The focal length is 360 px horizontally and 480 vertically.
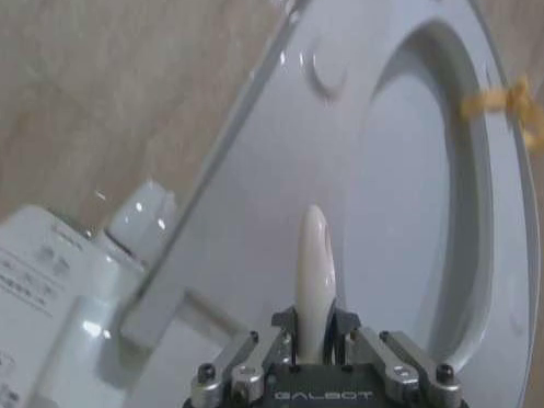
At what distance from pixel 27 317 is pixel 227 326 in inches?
4.95

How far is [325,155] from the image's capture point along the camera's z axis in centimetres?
26.3

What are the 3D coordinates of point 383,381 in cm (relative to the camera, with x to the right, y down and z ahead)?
(4.0, 4.7, 12.2)

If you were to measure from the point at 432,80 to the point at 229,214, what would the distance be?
315mm

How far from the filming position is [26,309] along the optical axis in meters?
0.231

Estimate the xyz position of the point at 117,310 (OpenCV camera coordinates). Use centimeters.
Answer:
(-12.5, 6.5, 29.5)

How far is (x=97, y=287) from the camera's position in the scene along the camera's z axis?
0.306 metres

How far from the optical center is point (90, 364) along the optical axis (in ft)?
0.879

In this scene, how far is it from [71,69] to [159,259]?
35.9 centimetres

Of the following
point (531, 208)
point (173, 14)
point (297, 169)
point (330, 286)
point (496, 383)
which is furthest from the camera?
point (173, 14)

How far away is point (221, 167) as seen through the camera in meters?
0.244

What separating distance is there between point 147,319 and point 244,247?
7.9 cm

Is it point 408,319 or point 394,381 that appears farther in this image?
point 408,319

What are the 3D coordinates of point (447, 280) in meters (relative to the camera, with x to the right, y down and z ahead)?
(0.213, 0.070, 0.412)

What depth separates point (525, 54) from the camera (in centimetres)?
86.7

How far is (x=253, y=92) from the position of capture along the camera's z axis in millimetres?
241

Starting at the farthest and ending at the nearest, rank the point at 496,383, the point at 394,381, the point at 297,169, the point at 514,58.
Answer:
the point at 514,58 → the point at 496,383 → the point at 297,169 → the point at 394,381

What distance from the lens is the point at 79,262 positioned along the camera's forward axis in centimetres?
31.9

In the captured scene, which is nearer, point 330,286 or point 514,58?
point 330,286

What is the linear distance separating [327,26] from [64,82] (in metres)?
0.392

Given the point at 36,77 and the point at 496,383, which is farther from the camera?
the point at 36,77

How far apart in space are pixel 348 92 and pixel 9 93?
442mm

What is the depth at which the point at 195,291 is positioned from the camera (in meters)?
0.260
